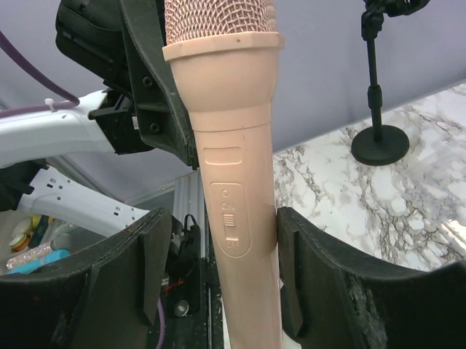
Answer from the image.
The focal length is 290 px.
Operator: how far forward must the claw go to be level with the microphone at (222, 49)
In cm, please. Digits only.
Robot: 1.4
